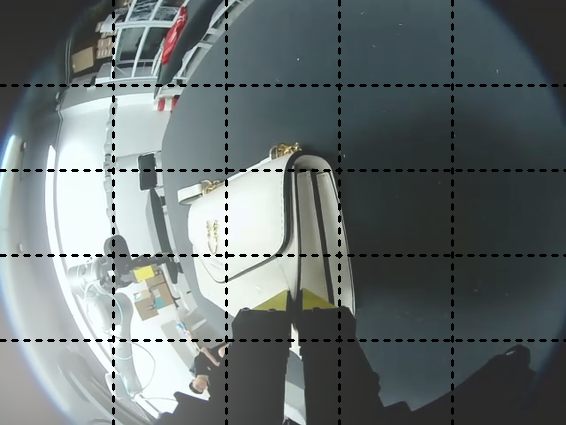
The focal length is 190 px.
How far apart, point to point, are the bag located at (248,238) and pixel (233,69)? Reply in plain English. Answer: Roughly 233 mm in a straight line.
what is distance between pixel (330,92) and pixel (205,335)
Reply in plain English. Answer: The distance is about 3533 mm.
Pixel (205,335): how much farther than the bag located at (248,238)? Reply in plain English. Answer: 2397 mm behind.
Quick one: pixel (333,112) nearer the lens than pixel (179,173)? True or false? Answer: True
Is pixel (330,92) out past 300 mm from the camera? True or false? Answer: False
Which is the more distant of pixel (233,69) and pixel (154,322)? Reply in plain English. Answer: My answer is pixel (154,322).
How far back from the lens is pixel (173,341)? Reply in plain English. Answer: Looks like 2086 mm.
